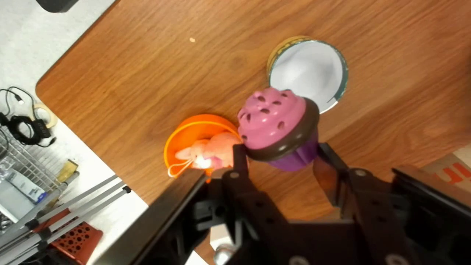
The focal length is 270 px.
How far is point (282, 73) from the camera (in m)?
0.23
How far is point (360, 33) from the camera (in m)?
0.26
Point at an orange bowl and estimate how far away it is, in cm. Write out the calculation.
Location: (203, 125)
Endpoints: (164, 149), (229, 121)
Apparent span = sqrt((229 - 164)^2 + (149 - 121)^2) = 71 px
Real span: about 7.5 cm
Distance = focal length * real span / apparent span = 270 * 7.5 / 71 = 28.5 cm
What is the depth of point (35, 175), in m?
1.16
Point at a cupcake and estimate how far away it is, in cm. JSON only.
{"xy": [278, 114], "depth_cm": 15.1}
